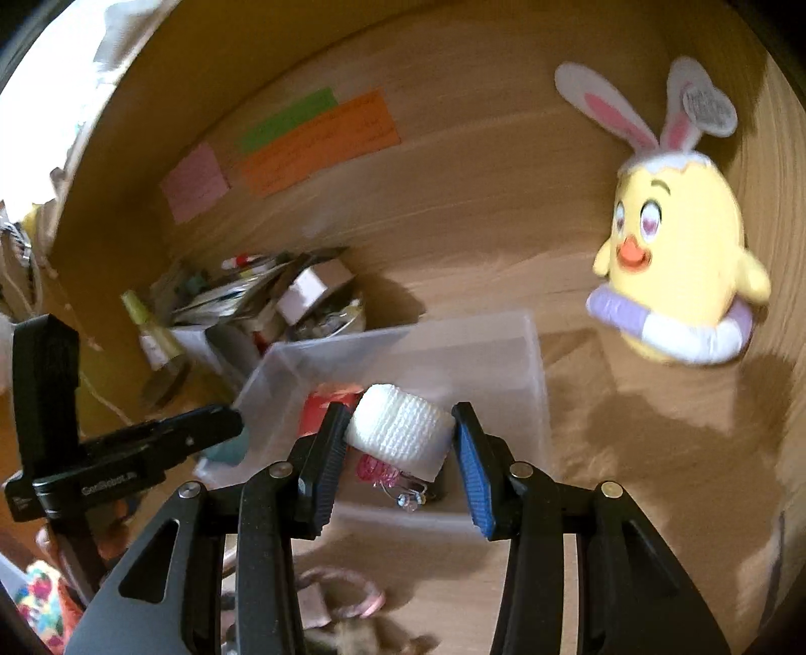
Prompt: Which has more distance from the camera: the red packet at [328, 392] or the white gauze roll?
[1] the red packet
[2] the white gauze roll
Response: 1

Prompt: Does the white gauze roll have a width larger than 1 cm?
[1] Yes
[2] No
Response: 1

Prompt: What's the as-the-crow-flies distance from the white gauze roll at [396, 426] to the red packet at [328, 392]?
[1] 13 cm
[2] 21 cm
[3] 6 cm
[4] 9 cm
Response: 2

